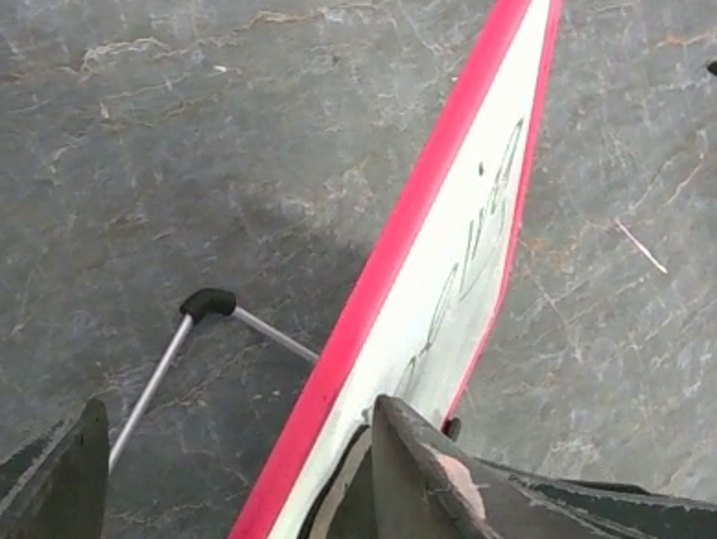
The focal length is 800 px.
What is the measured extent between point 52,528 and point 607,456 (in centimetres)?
50.4

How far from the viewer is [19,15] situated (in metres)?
0.299

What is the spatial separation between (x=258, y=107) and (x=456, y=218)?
0.194m

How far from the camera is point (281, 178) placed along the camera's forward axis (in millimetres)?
378

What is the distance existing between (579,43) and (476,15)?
0.087 m

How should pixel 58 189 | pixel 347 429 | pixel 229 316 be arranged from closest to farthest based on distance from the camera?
pixel 347 429
pixel 58 189
pixel 229 316

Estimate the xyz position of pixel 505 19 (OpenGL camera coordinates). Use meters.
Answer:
(0.030, 0.053, -0.177)

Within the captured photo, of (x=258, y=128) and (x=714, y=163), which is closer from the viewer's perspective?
(x=258, y=128)

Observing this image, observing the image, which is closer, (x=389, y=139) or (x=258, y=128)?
(x=258, y=128)

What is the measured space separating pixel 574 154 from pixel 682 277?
0.146m

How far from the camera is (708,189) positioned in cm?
60.0

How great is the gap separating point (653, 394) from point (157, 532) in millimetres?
373

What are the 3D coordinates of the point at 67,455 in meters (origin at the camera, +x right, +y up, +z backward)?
(-0.041, -0.026, -0.107)

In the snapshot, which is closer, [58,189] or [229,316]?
[58,189]

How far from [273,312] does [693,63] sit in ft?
1.197

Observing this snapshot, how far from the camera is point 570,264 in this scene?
513 millimetres

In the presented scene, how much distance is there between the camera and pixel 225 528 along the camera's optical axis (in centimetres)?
37.1

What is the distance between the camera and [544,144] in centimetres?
49.1

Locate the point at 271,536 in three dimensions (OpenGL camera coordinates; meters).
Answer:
(-0.016, -0.050, -0.147)

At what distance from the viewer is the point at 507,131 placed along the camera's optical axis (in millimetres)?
220

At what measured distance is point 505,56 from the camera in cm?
17.7

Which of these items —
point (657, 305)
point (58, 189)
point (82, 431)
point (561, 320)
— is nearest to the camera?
point (82, 431)

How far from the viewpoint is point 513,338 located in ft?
1.597
